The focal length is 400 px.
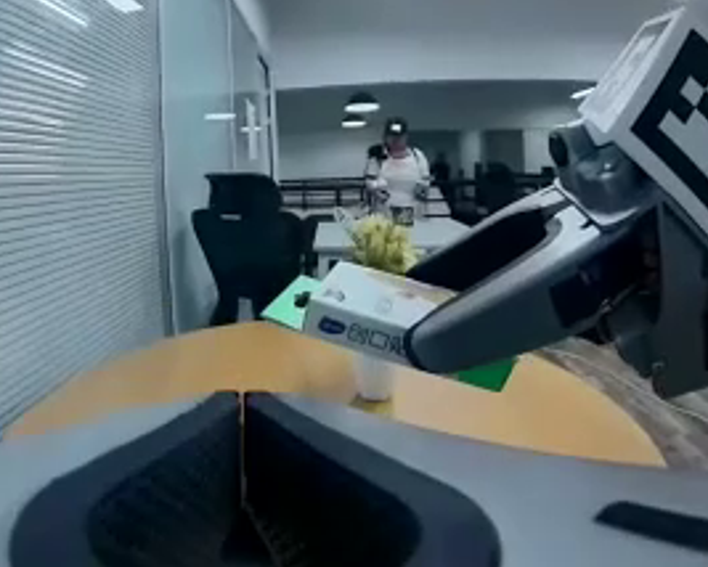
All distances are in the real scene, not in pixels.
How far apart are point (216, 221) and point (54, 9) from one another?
0.984 m

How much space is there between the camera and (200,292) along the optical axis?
1795 mm

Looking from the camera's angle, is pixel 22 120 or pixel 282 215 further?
pixel 282 215

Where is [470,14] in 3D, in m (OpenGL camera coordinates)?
(1.478, 2.917, -3.977)

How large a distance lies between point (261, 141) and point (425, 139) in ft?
8.992

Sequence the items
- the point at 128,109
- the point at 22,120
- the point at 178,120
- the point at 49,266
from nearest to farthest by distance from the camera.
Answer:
1. the point at 22,120
2. the point at 49,266
3. the point at 128,109
4. the point at 178,120

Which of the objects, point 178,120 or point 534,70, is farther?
point 534,70

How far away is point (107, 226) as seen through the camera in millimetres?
980

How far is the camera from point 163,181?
1.316 meters

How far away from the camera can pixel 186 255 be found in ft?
5.302

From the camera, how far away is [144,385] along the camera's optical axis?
71.0 cm

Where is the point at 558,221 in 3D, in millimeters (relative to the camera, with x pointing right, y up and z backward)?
(96, 26, -187)

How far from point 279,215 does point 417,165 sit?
6.350 feet

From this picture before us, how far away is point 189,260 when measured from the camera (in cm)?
164.1

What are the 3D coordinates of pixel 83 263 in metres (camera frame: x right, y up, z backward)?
(-0.685, 0.029, -0.875)

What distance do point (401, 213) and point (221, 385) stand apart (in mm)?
2466

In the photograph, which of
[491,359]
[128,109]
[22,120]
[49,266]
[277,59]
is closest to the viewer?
[491,359]

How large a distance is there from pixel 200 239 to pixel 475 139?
4719 mm

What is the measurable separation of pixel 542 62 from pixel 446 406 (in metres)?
4.928

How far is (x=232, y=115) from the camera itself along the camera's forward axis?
7.413 feet

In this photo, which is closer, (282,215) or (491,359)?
(491,359)

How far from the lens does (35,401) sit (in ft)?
2.333

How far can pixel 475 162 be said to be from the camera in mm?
5409
